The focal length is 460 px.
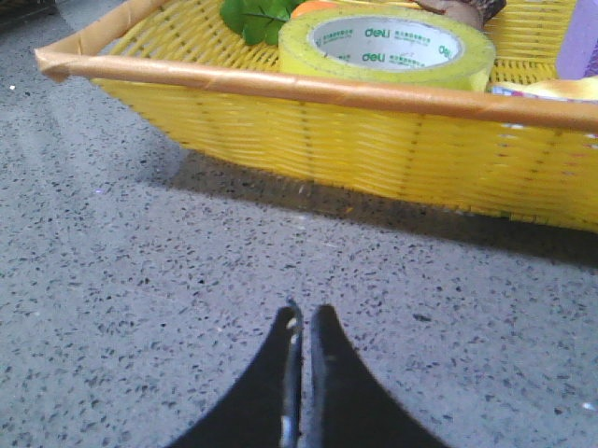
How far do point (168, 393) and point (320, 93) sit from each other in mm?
113

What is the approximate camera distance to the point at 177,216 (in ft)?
0.71

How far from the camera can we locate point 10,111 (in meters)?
0.29

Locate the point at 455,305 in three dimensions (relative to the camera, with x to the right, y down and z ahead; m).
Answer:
(0.059, 0.036, 0.178)

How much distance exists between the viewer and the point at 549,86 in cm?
24.2

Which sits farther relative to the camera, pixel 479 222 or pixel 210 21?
pixel 210 21

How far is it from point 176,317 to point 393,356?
0.08 meters

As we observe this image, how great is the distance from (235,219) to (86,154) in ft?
0.34

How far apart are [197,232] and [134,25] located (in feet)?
0.43

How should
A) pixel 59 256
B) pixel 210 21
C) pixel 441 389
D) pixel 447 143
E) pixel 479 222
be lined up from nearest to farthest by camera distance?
pixel 441 389 < pixel 447 143 < pixel 59 256 < pixel 479 222 < pixel 210 21

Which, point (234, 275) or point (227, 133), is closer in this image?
point (234, 275)

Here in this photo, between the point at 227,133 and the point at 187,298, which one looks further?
the point at 227,133

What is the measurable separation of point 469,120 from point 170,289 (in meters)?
0.13

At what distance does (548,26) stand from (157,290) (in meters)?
0.36

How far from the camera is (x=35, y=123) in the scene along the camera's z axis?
0.28 meters

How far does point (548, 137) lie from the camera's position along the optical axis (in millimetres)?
157

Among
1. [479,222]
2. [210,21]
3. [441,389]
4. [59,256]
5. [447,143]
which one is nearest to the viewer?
[441,389]

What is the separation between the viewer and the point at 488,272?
193 mm

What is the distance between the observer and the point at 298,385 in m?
0.09

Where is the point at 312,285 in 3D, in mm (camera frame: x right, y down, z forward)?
(4, 29, 185)

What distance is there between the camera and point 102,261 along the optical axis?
0.19m

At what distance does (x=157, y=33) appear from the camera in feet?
0.89

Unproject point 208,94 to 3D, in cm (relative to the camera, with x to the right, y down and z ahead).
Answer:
(-4.0, -5.1, 19.6)
